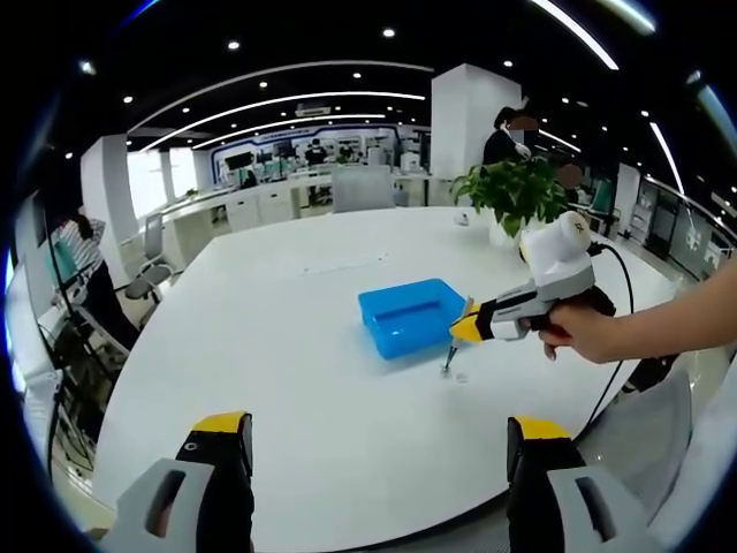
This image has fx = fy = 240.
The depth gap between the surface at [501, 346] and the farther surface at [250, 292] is 15.8 cm.
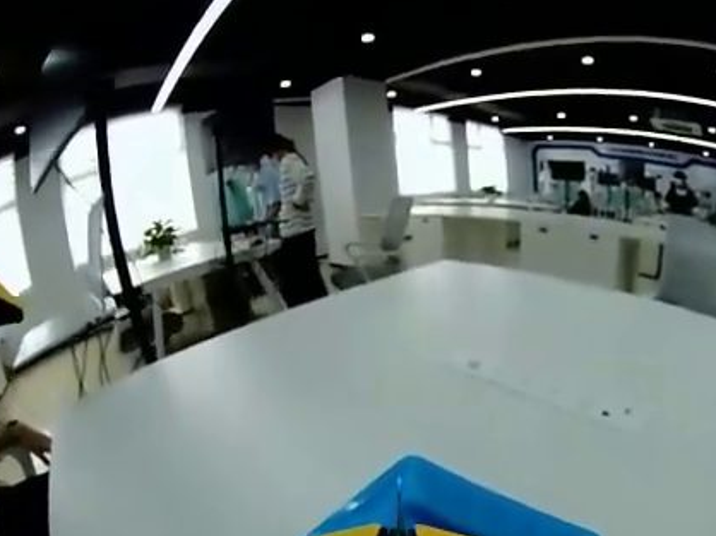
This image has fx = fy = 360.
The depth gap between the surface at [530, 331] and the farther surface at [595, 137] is 374.9 cm.
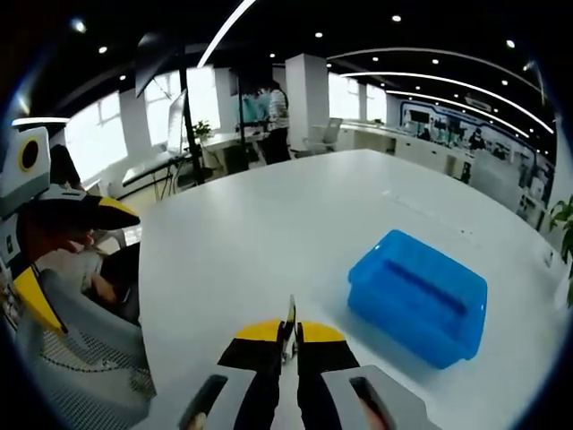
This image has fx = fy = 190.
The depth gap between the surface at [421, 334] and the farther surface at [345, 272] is 12.0 cm.
